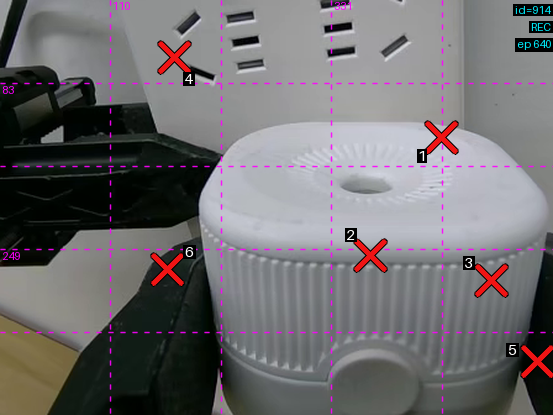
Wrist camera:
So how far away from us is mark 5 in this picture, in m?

Roughly 0.08m.

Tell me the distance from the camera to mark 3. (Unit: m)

Roughly 0.06m.

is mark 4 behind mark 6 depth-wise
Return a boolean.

True

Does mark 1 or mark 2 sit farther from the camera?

Mark 1.

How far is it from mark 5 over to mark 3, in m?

Roughly 0.02m.

